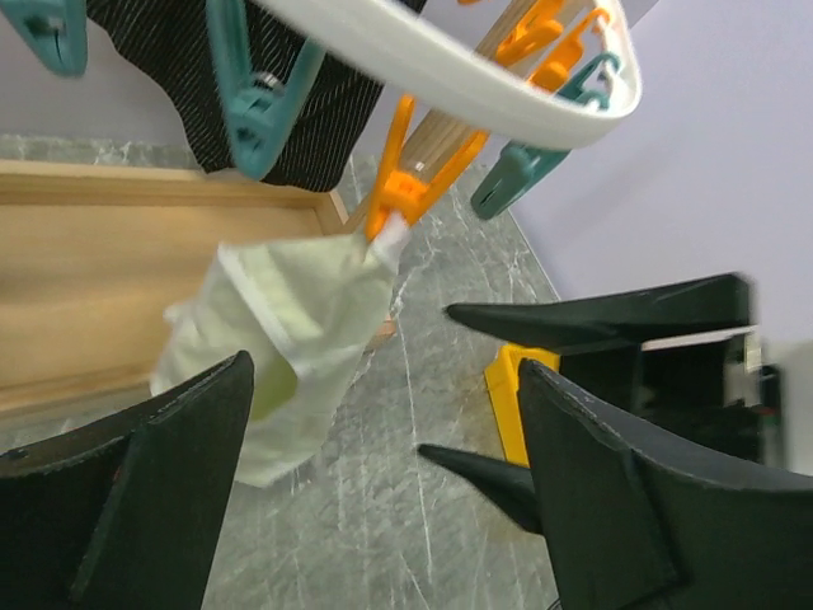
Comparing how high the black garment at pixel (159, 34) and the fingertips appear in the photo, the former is higher.
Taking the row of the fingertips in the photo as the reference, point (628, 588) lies below it.
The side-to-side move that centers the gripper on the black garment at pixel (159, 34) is 22cm left.
